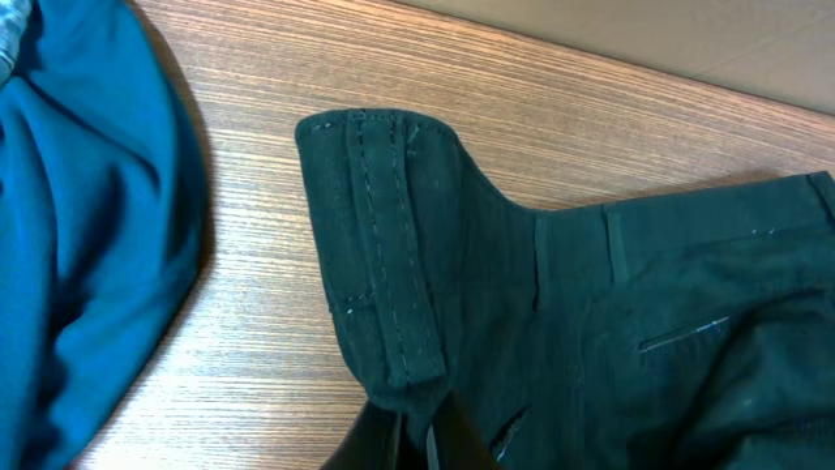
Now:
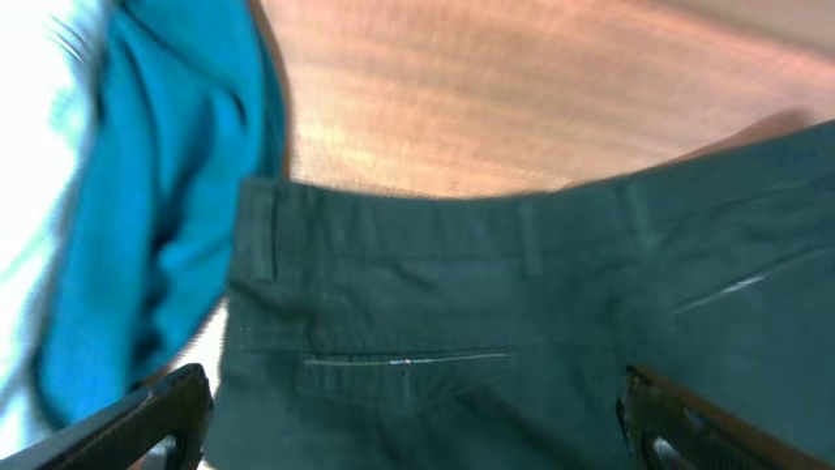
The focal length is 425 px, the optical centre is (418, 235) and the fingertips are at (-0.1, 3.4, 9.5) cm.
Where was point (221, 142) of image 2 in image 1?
[132, 212]
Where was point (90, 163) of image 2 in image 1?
out of view
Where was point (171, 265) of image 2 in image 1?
[67, 352]
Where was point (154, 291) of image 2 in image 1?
[50, 384]
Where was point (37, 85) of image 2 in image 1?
out of view
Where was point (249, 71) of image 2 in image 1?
[162, 135]
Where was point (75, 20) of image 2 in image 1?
out of view
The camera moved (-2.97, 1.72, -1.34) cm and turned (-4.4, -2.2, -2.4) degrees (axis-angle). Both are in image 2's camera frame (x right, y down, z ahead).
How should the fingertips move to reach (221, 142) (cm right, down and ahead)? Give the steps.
Match in image 1: (132, 212)
Lens distortion: small
Corrected for the turn = (132, 212) rotated by (4.4, 2.2, 2.4) degrees = (155, 169)
Shift in x = 155 − 221 = -66 px
Pixels from centre = 155 − 418 = -263 px
Depth = (focal length × move right − pixels from centre × move ahead) / shift = (425 × (-2.97) − (-263) × (-1.34)) / (-66) = (-1262.25 − 352.42) / (-66) = -1614.67 / (-66) = 24.5 cm
Right of the camera = (x − centre x) × depth / focal length = (221 − 418) × 24.5 / 425 = -11.4 cm
Down from the camera = (y − centre y) × depth / focal length = (142 − 235) × 24.5 / 425 = -5.4 cm
Offset = (right, down, depth) − fingertips = (-11.4, -5.4, 24.5) − (-0.1, 3.4, 9.5) = (-11.3, -8.8, 15.0) cm
Between the fingers? no
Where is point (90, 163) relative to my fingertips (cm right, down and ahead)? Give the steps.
Match in image 1: out of view, so can't triangulate
Estimated depth ≈ 21.4 cm
Right of the camera ≈ -16.7 cm
Down from the camera ≈ -3.7 cm
Offset = (right, down, depth) − fingertips = (-16.7, -3.7, 21.4) − (-0.1, 3.4, 9.5) = (-16.6, -7.1, 11.9) cm
Between the fingers? no
